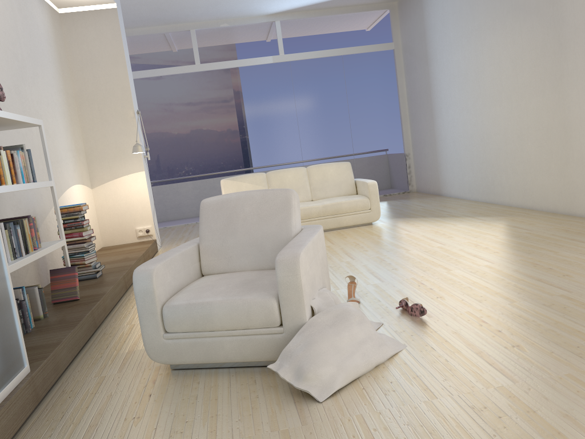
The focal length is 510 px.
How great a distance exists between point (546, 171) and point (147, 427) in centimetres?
525

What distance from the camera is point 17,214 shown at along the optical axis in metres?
4.27

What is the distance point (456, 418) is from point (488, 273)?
6.65 ft

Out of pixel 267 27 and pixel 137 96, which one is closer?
pixel 267 27

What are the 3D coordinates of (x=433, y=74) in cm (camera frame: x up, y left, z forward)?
(239, -233, 833)

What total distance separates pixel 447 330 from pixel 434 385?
636 millimetres

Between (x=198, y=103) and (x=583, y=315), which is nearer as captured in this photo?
(x=583, y=315)

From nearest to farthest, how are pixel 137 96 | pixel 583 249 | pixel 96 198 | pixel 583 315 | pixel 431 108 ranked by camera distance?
1. pixel 583 315
2. pixel 583 249
3. pixel 96 198
4. pixel 431 108
5. pixel 137 96

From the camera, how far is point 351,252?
507cm

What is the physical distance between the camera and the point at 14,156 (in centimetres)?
337

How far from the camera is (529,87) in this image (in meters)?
5.86

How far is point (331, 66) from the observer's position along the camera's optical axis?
9.47m

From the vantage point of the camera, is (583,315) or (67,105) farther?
(67,105)

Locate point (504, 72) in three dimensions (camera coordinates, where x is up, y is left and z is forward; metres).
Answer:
(1.82, -2.64, 6.30)

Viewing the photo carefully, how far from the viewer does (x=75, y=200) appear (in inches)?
232

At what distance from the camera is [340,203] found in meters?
6.53

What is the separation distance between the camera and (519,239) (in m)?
4.66

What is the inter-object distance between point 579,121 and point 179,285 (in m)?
4.40

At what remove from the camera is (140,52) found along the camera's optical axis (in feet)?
34.1

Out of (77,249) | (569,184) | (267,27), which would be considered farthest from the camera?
(267,27)

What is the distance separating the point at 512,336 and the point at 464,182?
18.4 ft

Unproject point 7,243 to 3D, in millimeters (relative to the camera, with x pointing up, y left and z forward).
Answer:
(-144, 1735, 3081)

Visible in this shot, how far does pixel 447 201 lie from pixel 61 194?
5492mm
